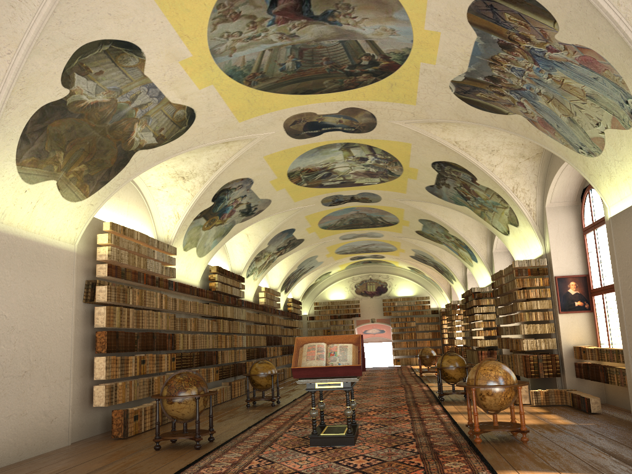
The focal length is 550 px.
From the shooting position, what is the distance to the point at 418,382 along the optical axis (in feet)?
75.0

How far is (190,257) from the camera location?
18.3m

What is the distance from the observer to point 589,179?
10.9 m

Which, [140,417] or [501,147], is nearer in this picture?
[140,417]

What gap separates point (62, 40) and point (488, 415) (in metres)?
11.5

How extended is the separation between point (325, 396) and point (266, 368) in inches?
118

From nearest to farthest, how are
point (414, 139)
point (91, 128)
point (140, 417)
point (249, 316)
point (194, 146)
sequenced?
1. point (91, 128)
2. point (140, 417)
3. point (194, 146)
4. point (414, 139)
5. point (249, 316)

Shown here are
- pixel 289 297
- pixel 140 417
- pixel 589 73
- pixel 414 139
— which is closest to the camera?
pixel 589 73

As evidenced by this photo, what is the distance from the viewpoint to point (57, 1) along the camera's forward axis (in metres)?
7.73

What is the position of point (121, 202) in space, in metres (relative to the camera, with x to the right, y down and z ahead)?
(-5.13, -1.19, 14.40)

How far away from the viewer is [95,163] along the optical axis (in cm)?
1133

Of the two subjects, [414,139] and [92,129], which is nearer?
[92,129]

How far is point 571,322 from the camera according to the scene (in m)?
14.4

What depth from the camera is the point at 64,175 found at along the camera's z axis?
35.3 ft

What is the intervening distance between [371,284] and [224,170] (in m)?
26.8

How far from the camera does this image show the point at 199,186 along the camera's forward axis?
1572 centimetres

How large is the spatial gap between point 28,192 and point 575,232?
13215mm

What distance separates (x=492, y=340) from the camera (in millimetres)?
22133

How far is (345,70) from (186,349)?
9.66m

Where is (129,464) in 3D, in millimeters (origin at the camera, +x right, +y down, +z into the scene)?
(-3083, 3587, 9067)

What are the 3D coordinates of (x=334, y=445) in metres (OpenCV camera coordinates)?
(0.33, 3.50, 9.72)

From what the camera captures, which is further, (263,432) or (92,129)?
(263,432)

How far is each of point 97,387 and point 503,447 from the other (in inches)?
328
